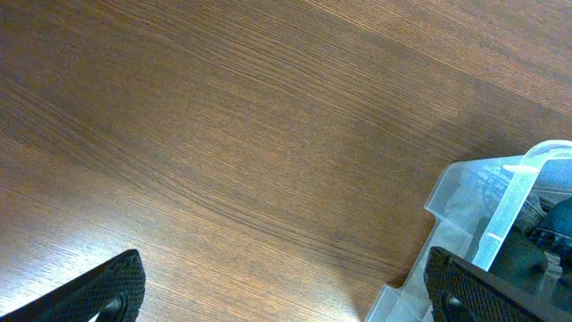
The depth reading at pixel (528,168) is twenty-one centimetres.
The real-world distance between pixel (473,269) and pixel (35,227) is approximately forty-four centimetres.
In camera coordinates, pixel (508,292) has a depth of six centimetres.
